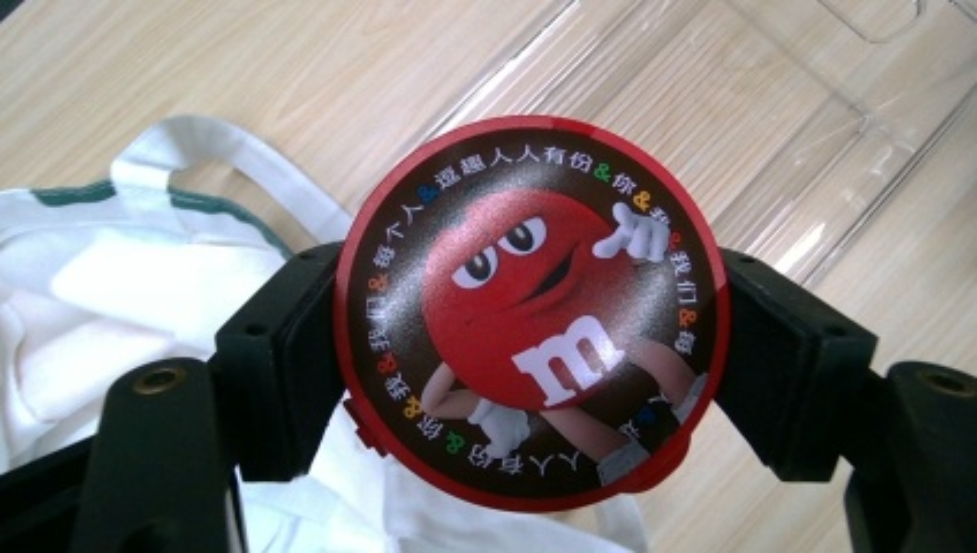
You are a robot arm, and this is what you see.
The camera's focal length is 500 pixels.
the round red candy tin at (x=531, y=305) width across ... 66 millimetres
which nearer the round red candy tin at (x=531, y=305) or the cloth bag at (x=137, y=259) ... the round red candy tin
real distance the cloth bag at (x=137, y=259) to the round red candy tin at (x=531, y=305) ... 239 millimetres
